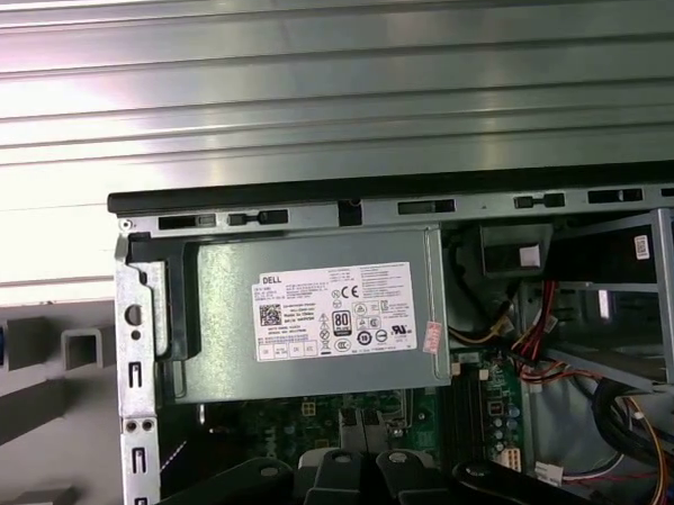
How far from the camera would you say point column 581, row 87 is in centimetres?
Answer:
approximately 39.3 centimeters
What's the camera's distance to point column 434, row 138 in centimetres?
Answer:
approximately 38.7 centimeters
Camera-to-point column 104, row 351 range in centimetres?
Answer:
approximately 32.5 centimeters
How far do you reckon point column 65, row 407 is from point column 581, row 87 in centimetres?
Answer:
approximately 51.8 centimeters
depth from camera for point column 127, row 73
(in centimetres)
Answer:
approximately 38.3 centimeters
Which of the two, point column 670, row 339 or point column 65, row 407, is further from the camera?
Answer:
point column 65, row 407
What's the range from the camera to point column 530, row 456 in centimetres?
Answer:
approximately 35.9 centimeters
